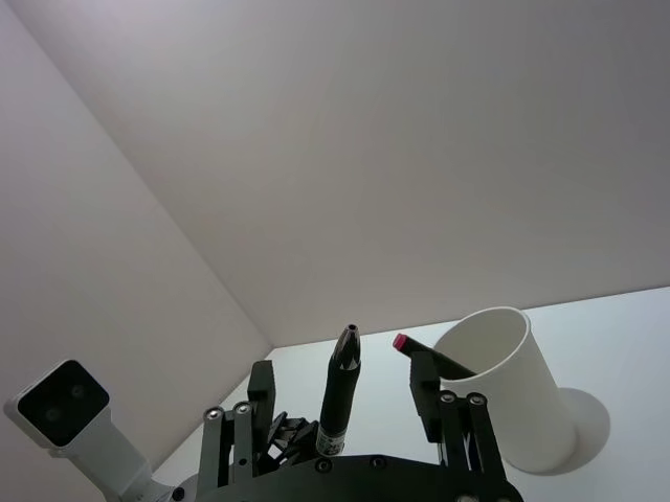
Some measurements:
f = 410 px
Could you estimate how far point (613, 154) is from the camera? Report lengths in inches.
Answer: About 15.0 inches.
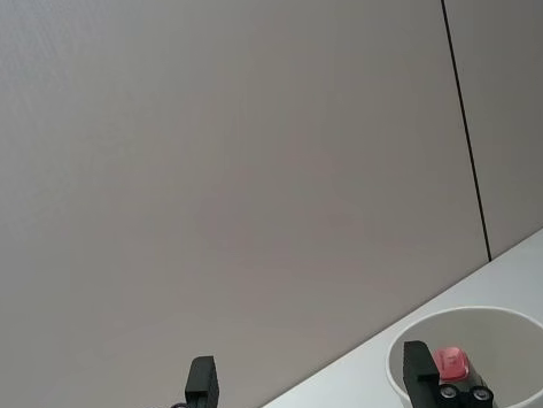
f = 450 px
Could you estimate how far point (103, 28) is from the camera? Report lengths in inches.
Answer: About 13.0 inches.
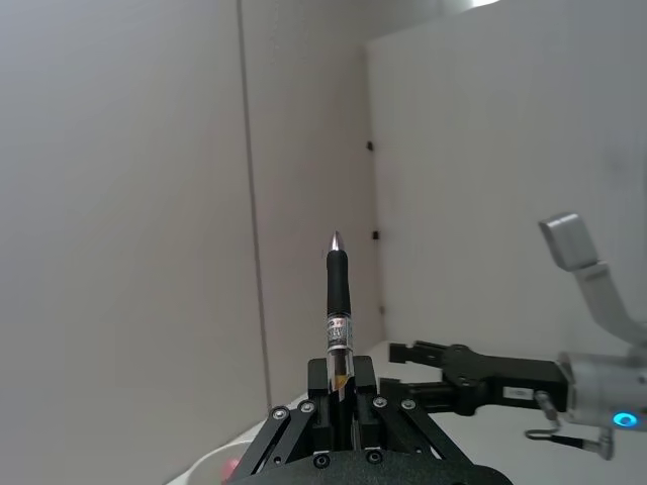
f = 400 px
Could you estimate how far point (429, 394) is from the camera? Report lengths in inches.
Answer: About 12.5 inches.
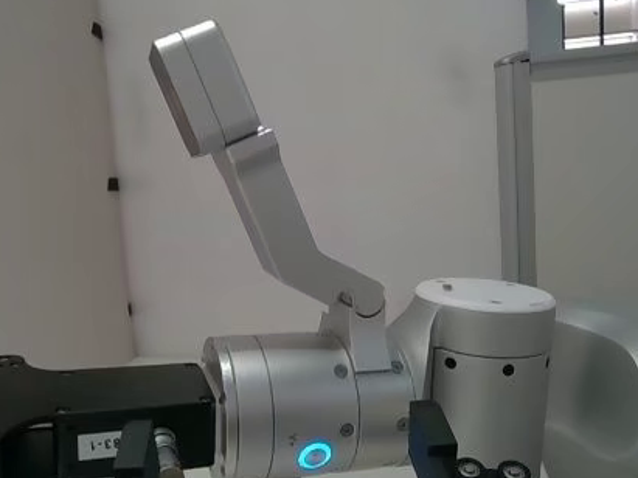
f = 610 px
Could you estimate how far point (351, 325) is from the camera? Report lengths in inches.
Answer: About 9.4 inches.
